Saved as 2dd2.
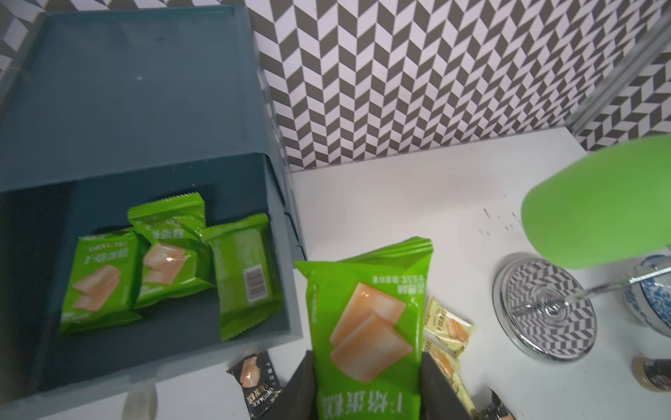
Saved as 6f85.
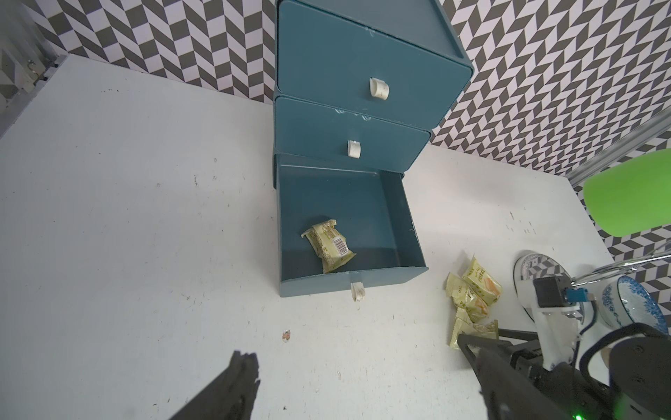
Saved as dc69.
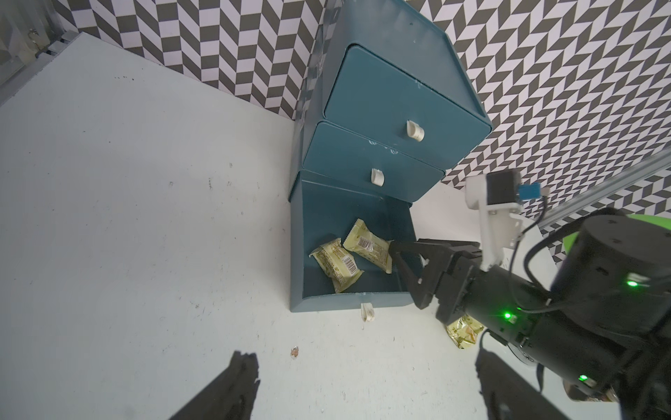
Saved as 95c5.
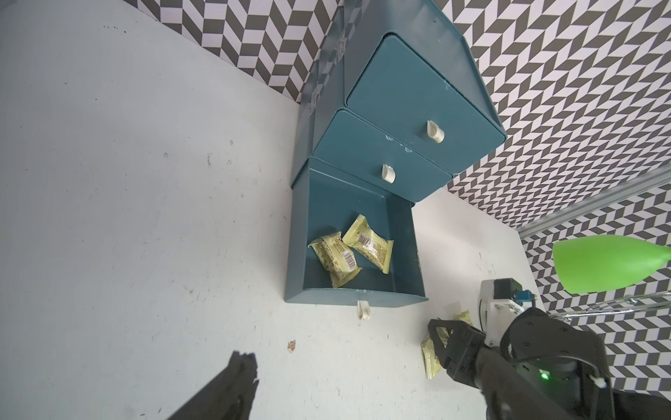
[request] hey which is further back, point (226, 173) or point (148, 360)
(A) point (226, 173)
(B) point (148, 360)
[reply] A
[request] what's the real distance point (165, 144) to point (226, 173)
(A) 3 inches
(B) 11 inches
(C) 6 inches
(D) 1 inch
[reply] A
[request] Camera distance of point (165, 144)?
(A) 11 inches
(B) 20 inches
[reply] A
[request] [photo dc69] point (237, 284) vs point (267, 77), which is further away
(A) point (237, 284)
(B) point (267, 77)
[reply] B
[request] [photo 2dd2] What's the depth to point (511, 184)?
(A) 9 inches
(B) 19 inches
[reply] B
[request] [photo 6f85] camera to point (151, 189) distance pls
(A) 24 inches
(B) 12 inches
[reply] B
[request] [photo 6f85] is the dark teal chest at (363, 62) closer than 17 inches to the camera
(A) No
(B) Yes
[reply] B
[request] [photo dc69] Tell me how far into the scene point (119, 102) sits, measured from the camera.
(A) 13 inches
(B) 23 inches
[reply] A
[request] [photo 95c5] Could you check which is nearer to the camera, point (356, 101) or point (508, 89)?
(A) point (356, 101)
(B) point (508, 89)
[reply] A
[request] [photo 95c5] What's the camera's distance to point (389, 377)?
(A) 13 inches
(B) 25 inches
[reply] A
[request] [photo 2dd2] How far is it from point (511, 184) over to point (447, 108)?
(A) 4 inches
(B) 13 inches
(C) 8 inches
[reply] C
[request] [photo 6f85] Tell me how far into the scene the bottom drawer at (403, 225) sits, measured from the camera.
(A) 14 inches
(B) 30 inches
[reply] A
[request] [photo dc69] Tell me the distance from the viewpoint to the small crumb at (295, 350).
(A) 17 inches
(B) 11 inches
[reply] B
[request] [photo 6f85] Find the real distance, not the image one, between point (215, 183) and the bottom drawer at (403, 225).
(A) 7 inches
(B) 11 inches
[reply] B
